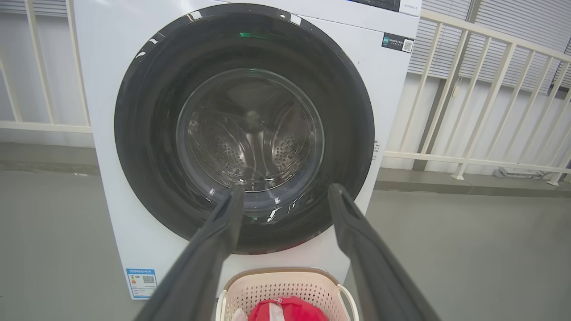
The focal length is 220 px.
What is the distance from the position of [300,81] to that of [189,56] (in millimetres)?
191

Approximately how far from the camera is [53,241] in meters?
0.699

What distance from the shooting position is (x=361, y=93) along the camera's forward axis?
39.0cm

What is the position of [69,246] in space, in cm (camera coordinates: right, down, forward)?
(-71.8, 30.7, 69.2)

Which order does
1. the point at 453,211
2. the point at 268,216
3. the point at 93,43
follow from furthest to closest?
the point at 453,211 > the point at 268,216 > the point at 93,43

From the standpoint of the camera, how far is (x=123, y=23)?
341 mm

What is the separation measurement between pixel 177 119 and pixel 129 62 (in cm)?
11.8

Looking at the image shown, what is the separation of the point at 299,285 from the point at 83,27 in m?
0.695

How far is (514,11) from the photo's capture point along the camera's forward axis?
123.9 cm

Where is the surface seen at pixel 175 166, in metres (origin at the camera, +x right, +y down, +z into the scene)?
(-0.217, 0.024, 0.433)

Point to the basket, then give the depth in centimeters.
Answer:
(285, 285), 55.8 centimeters

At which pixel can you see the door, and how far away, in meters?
[147, 133], 0.386 meters

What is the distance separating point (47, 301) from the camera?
520 millimetres

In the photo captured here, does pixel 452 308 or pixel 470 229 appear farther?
pixel 470 229

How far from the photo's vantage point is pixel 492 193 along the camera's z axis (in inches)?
55.65

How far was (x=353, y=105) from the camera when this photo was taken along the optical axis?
1.315ft

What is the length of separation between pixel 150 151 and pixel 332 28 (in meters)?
0.403

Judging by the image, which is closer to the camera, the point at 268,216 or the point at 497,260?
the point at 268,216

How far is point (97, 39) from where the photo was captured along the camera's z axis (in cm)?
34.2
